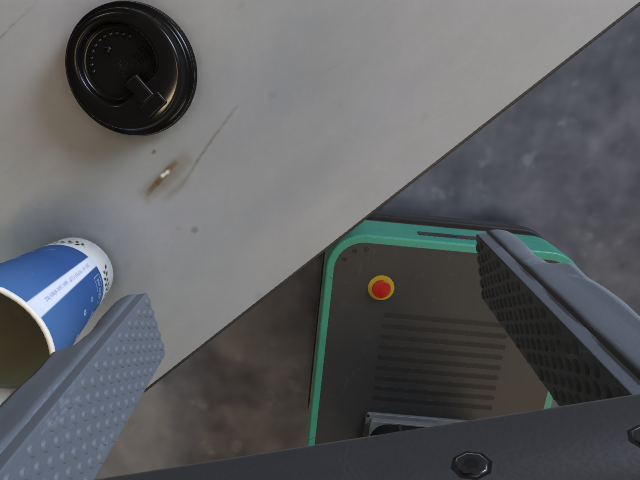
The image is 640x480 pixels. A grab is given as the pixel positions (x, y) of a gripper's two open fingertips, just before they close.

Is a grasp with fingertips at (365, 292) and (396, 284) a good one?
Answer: Yes

